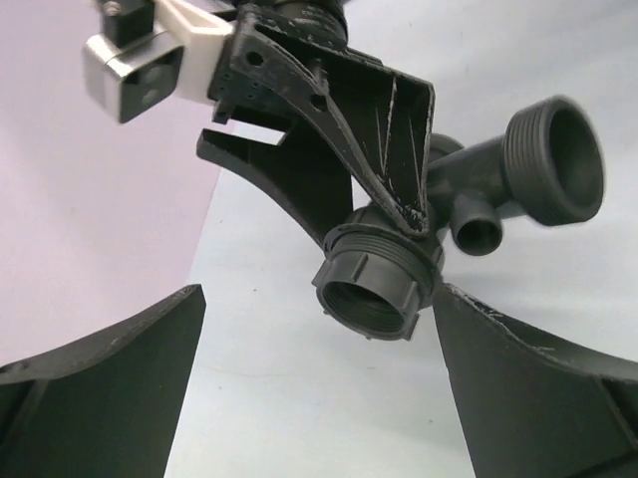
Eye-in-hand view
(1) Is the gap between the camera and point x=386, y=125 smaller than 5.6 in?
A: Yes
B: No
Solution: B
(2) What is the distance between the camera and point x=225, y=252?
A: 27.2 in
B: 74.4 in
C: 45.0 in
D: 16.5 in
Solution: A
(3) From this vantage point, how far off is the branched pipe fitting near x=474, y=174?
A: 1.0 in
B: 7.2 in
C: 1.9 in
D: 3.7 in
Solution: B
